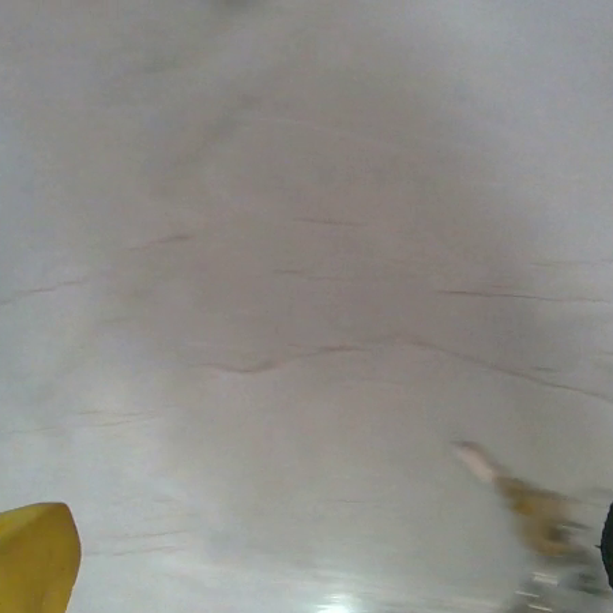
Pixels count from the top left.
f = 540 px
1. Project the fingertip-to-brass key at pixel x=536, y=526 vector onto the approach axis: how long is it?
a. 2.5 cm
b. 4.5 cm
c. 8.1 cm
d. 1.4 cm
b
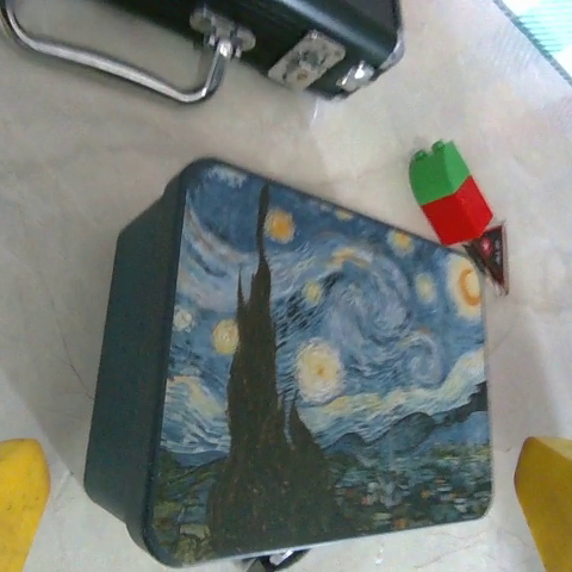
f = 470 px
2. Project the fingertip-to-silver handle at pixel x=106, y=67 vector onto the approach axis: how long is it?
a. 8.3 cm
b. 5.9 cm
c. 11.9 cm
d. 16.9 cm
d
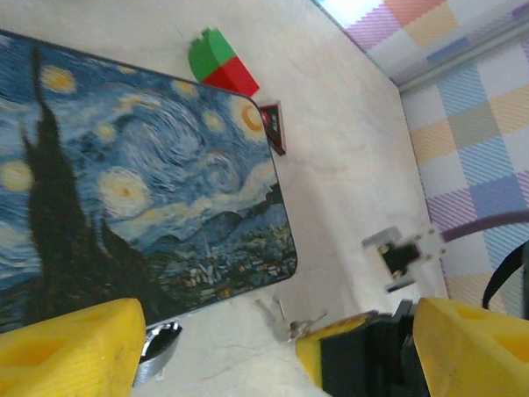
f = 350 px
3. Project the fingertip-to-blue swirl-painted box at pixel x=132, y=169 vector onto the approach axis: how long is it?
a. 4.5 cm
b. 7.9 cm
b
